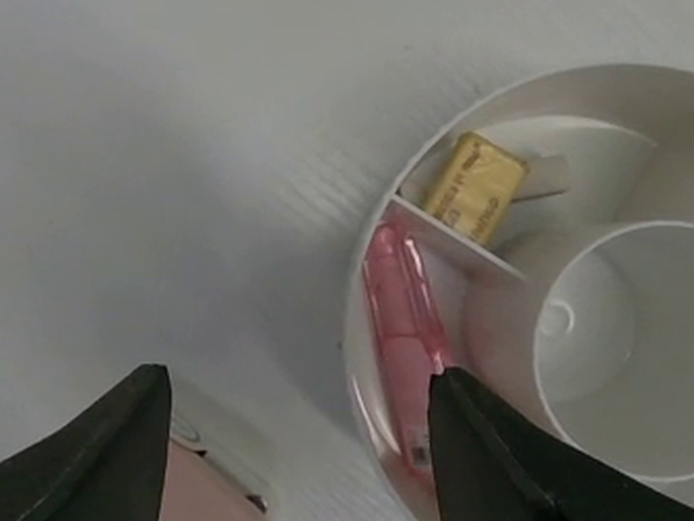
(1) With the camera turning leftward, would whatever is at the centre of the current view leave the shot later or earlier than the yellowish block at (478, 182)?
Solution: later
(2) To tow the yellowish block at (478, 182) further from the centre of the photo, which side of it should the rope be tied to, right or left?
Solution: right
